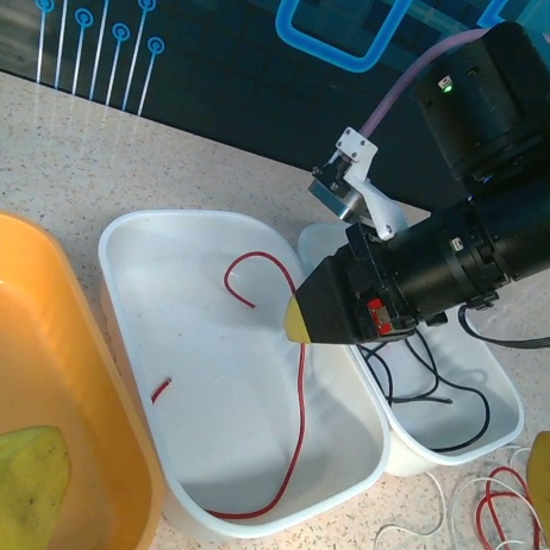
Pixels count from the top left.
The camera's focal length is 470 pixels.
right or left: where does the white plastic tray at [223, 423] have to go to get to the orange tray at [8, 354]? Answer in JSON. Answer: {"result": "left"}
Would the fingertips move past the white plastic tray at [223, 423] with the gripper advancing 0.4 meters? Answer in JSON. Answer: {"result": true}
